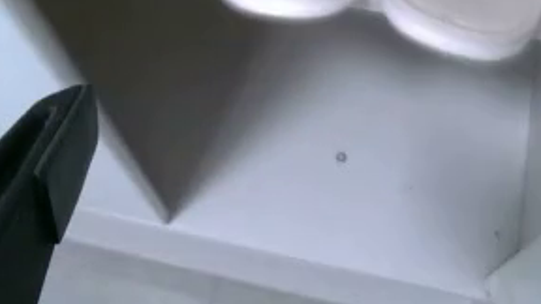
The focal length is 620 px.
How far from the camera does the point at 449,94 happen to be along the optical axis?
1.694 feet

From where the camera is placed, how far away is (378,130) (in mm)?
512

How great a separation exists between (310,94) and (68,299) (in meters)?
0.326

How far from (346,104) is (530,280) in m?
0.206

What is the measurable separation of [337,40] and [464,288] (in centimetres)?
23.6

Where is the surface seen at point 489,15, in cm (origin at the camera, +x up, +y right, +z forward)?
(6.1, 9.8, 27.2)

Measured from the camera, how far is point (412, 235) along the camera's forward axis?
47.9cm

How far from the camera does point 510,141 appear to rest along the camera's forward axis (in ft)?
1.630

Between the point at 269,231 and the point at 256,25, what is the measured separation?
0.194m

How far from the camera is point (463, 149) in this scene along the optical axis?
498mm

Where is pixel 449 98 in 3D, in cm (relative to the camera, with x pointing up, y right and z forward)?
(4.6, 15.2, 51.6)

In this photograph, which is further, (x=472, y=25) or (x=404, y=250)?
(x=404, y=250)

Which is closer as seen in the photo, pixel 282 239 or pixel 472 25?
pixel 472 25

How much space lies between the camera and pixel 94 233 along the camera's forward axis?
646 mm

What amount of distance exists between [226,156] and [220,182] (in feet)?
0.077

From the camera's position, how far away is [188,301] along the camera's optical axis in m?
0.624

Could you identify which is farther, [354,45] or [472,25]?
[354,45]

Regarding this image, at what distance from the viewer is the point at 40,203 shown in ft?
0.346

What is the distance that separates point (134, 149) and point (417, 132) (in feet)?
0.781

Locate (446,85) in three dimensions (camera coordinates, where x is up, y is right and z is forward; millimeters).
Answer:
(57, 150, 520)

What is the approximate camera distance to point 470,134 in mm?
502
